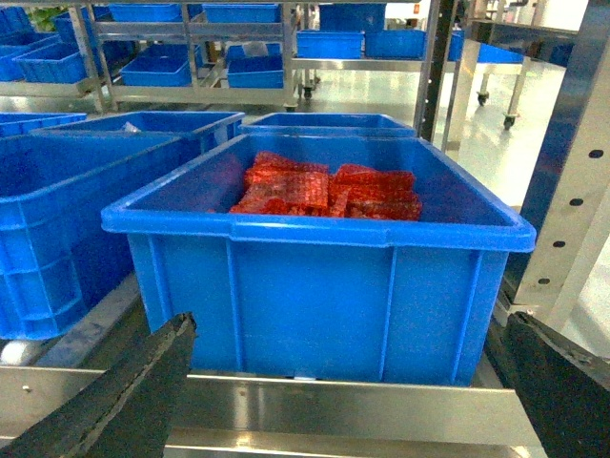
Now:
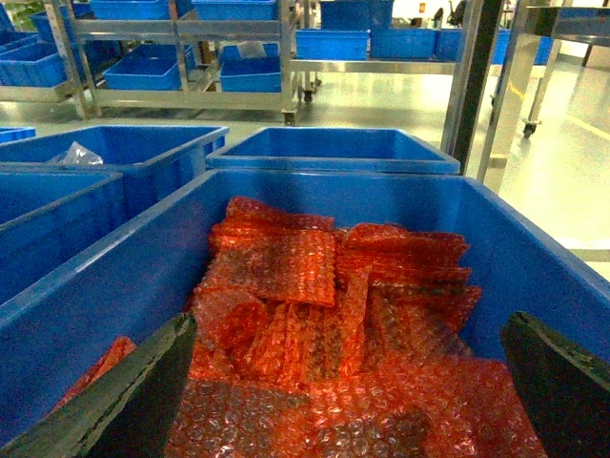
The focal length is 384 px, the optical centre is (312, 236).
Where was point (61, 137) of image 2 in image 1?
[114, 119]
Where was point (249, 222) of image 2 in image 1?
[270, 167]
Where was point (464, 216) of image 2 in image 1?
[417, 163]
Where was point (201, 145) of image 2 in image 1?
[225, 125]
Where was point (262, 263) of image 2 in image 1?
[281, 188]
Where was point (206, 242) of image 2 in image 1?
[241, 180]
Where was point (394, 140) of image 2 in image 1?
[377, 121]
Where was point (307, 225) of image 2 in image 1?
[310, 169]
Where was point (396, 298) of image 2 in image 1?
[367, 210]
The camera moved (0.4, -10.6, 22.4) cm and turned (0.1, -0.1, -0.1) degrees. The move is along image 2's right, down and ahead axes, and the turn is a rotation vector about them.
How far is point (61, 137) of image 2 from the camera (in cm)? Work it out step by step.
In image 1: (114, 119)
Lens distortion: small
With the camera's turn undone = (114, 119) rotated by (-0.1, 0.1, 0.1) degrees = (115, 119)
Parallax in x = 115 − 61 = 54 px
Pixels from centre = 115 − 312 = -197 px
Depth = (focal length × move right − pixels from centre × move ahead) ÷ parallax = (384 × 0.4 − (-197) × 22.4) ÷ 54 = (153.6 − (-4412.8)) ÷ 54 = 4566.4 ÷ 54 = 84.6 cm
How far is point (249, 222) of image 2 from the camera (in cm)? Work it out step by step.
In image 1: (270, 167)
Lens distortion: small
With the camera's turn undone = (270, 167) rotated by (-0.1, 0.1, 0.1) degrees = (271, 168)
Parallax in y = 168 − 222 = -54 px
Pixels from centre = 168 − 236 = -68 px
Depth = (focal length × move down − pixels from centre × move ahead) ÷ parallax = (384 × (-10.6) − (-68) × 22.4) ÷ (-54) = (-4070.4 − (-1523.2)) ÷ (-54) = -2547.2 ÷ (-54) = 47.2 cm
